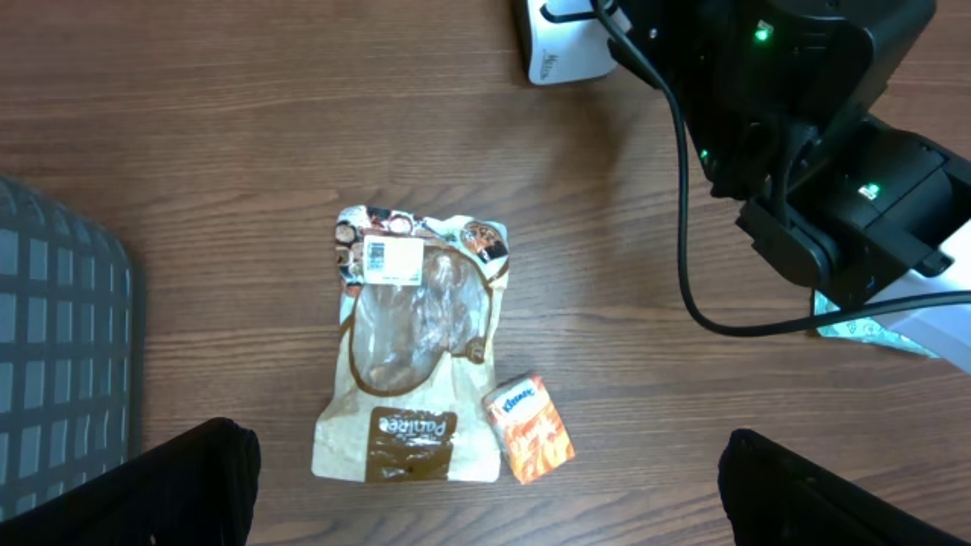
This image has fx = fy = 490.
What is the remaining forward travel for the fingers to reach the white barcode sticker?
30.5 cm.
Tell the distance of the fingers tips to the grey basket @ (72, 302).
I'd put it at 34.2 cm.
Please say if the white barcode sticker is on the left or right of the tool.
Left, no doubt.
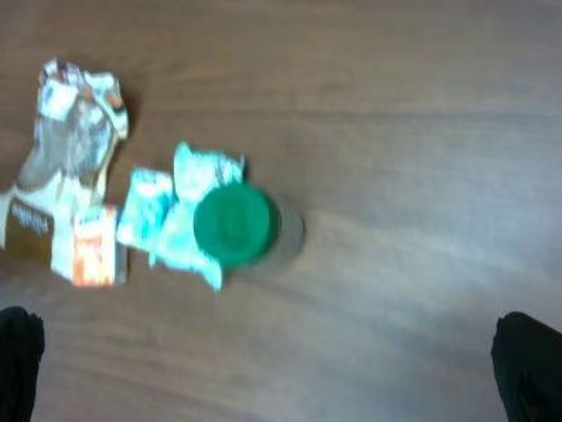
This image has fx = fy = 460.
What is the remaining forward travel for the fingers to reach the round green lid?
23.2 cm.
Please say if the round green lid is on the left or right of the tool.
Left, no doubt.
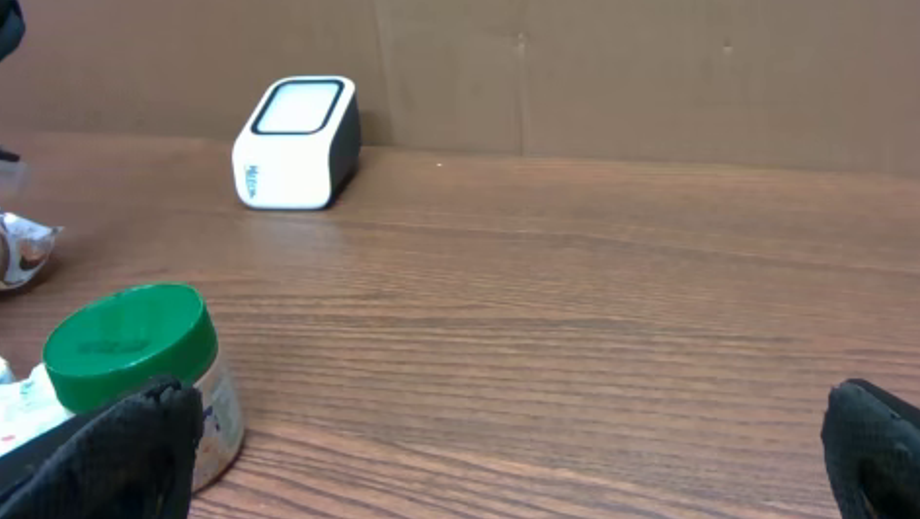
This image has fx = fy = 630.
What is the remaining forward travel for the fingers to reach the round green lid?
15.0 cm.
Please say if the round green lid is on the left or right of the tool.
Left, no doubt.
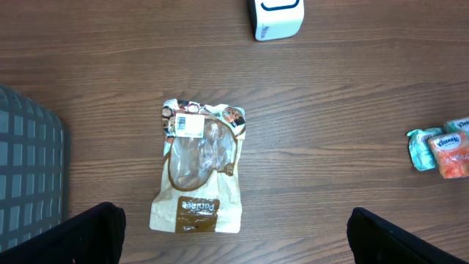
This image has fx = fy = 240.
What is the remaining forward travel for the fingers to reach the grey gridded bin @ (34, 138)?
20.8 cm.
Please say if the grey gridded bin is on the left or right of the tool.
Left, no doubt.
